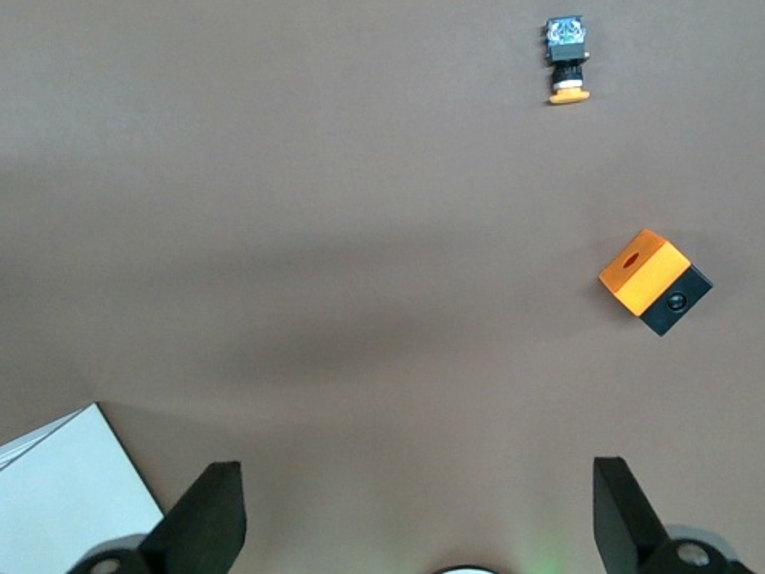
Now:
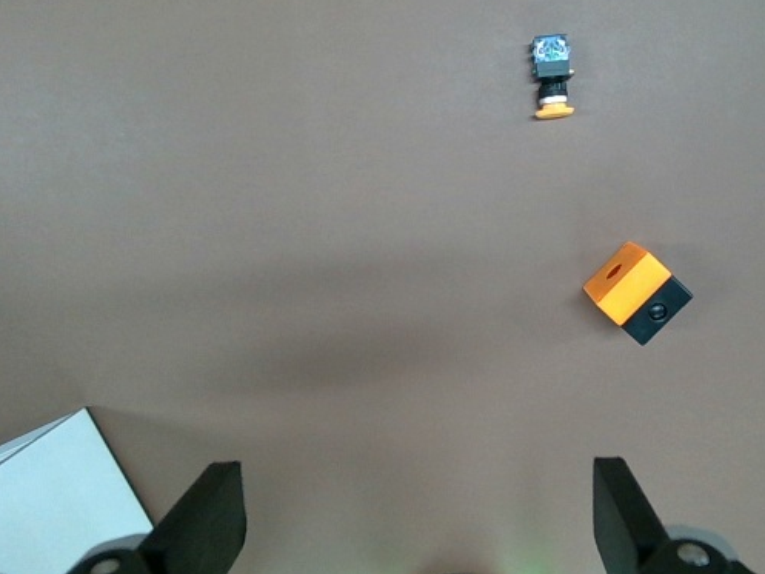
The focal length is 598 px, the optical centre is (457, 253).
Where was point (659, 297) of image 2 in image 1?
[678, 287]
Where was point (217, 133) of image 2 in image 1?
[222, 122]
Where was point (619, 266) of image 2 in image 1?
[636, 255]
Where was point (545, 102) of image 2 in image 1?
[560, 87]
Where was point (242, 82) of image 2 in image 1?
[247, 69]
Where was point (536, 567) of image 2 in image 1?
[551, 557]
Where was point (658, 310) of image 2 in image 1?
[676, 300]
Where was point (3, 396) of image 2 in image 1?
[13, 392]
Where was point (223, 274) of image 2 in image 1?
[232, 267]
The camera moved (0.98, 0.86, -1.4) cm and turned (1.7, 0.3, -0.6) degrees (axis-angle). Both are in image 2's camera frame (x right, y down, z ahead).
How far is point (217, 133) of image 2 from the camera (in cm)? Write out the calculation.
In image 1: (222, 122)
Lens distortion: small
Corrected for the turn = (222, 122) rotated by (-1.7, -0.3, 0.6) degrees = (221, 138)
Parallax in y = 138 - 133 = 5 px, too small to triangulate
Depth ~ 62.9 cm
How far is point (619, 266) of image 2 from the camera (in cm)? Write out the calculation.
In image 1: (636, 255)
Lens distortion: small
Corrected for the turn = (636, 255) rotated by (-1.7, -0.3, 0.6) degrees = (633, 275)
Parallax in x = 633 - 619 = 14 px
Pixels from centre = 633 - 457 = 176 px
Depth = (focal length * move right - pixels from centre * move ahead) / parallax = (598 * 0.98 - 176 * (-1.4)) / 14 = (586.04 - (-246.4)) / 14 = 832.44 / 14 = 59.5 cm
